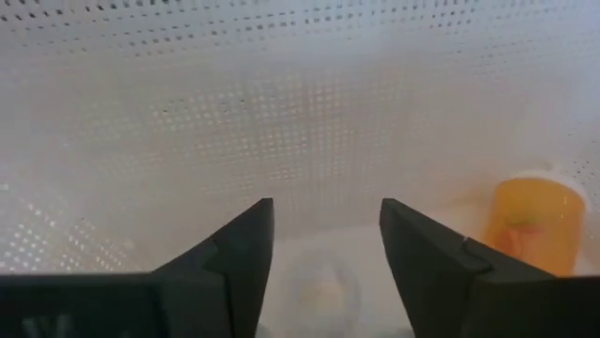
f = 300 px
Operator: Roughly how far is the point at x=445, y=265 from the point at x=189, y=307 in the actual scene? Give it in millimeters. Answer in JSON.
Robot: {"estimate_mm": 54}
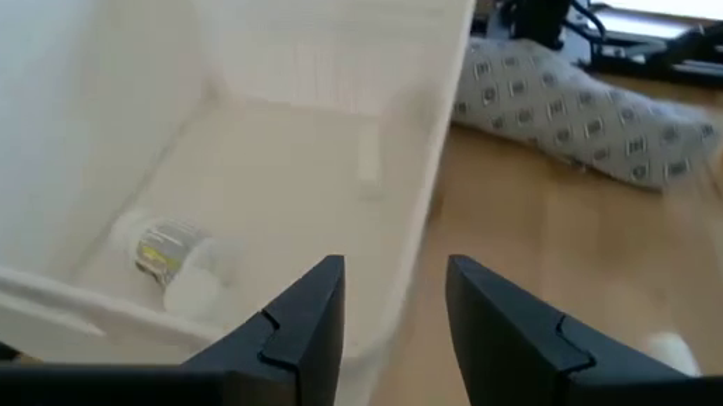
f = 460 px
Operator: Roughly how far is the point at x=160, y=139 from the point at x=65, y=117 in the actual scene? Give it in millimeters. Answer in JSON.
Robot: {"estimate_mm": 116}
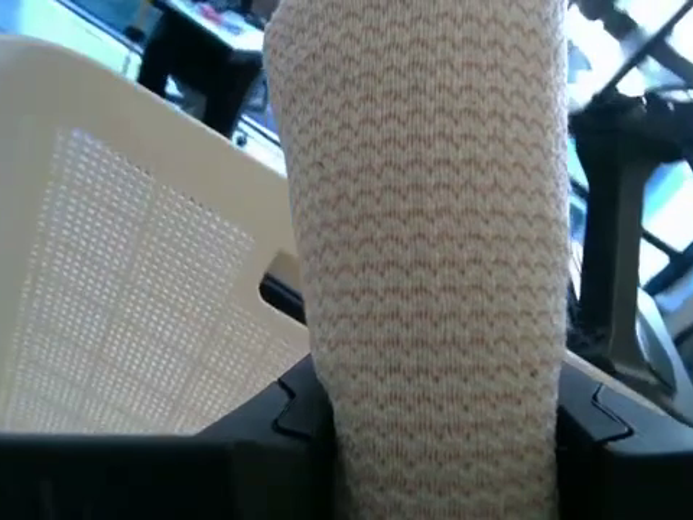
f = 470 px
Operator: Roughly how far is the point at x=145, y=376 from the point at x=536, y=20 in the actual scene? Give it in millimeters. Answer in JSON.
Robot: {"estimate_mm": 226}
